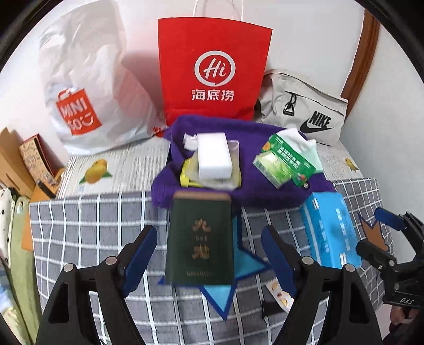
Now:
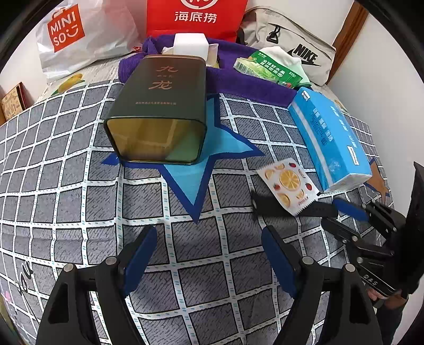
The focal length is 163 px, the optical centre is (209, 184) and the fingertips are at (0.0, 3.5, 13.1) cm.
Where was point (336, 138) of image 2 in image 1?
[332, 250]
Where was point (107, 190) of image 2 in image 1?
[166, 304]
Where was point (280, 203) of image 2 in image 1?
[280, 305]
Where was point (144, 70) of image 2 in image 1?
[181, 222]
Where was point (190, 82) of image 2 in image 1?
[222, 245]
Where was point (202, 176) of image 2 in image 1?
[229, 293]
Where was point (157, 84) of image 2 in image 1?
[198, 250]
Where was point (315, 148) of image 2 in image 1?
[315, 251]
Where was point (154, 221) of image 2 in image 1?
[200, 321]
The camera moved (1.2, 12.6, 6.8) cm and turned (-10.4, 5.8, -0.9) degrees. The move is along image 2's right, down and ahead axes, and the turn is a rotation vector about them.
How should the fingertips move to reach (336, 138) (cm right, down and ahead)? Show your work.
In image 1: (332, 250)
Lens distortion: too large to triangulate
Depth ≈ 14.9 cm
Right of the camera ≈ 15.7 cm
Down from the camera ≈ -5.6 cm
Offset = (right, down, depth) - fingertips = (15.7, -5.6, 14.9) - (0.0, 3.5, 13.1) = (15.7, -9.1, 1.8) cm
If I closed now, would that point be between the fingertips? no
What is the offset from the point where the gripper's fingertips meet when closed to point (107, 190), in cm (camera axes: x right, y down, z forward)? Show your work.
In image 1: (166, 304)
Lens distortion: too large to triangulate
Depth ≈ 12.9 cm
Right of the camera ≈ -9.3 cm
Down from the camera ≈ 0.5 cm
Offset = (right, down, depth) - fingertips = (-9.3, 0.5, 12.9) - (0.0, 3.5, 13.1) = (-9.3, -3.0, -0.2) cm
If I closed now, would that point be between the fingertips? no
